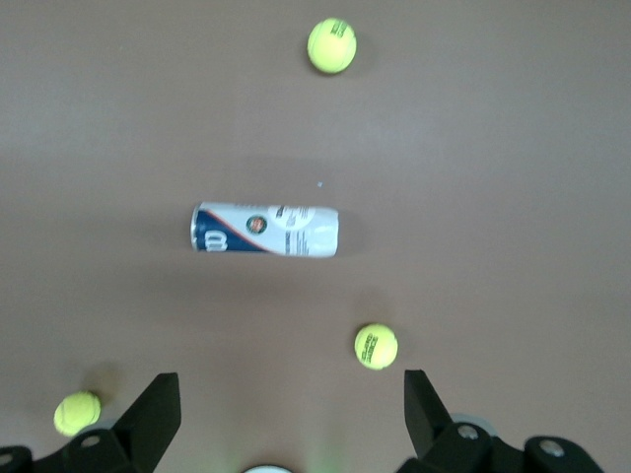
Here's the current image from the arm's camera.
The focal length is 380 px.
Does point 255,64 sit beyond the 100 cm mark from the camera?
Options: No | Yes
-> No
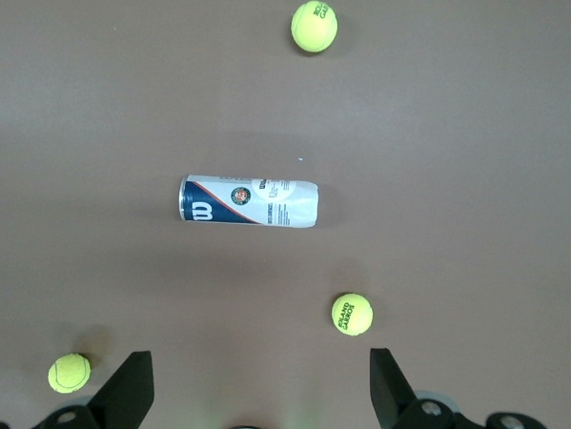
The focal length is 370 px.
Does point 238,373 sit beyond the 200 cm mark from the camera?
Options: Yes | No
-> No
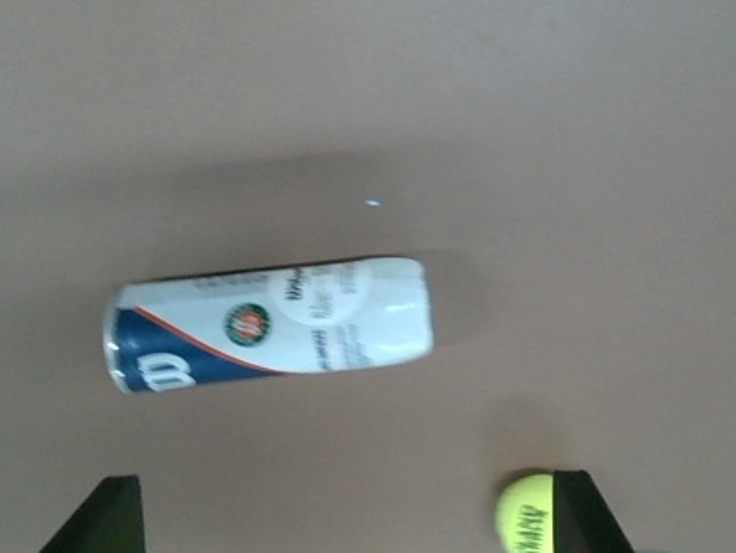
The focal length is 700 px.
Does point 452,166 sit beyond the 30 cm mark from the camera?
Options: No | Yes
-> Yes
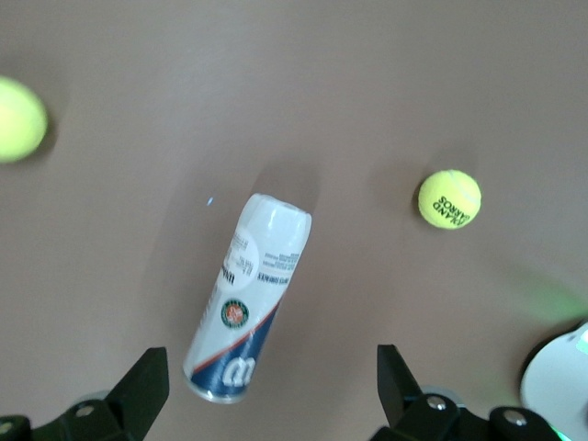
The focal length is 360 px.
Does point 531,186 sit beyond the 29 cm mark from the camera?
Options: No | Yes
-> Yes
